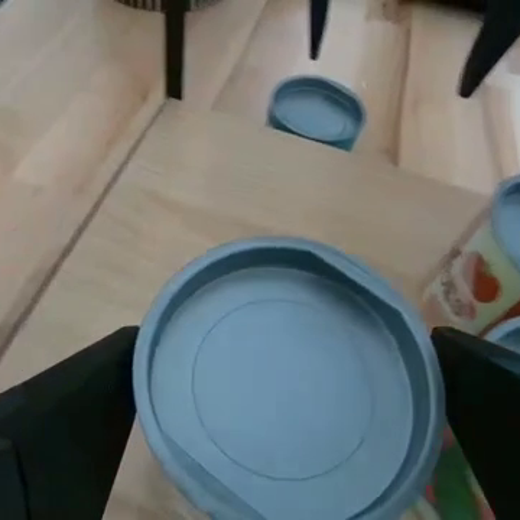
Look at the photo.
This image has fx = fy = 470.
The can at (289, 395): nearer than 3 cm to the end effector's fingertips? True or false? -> true
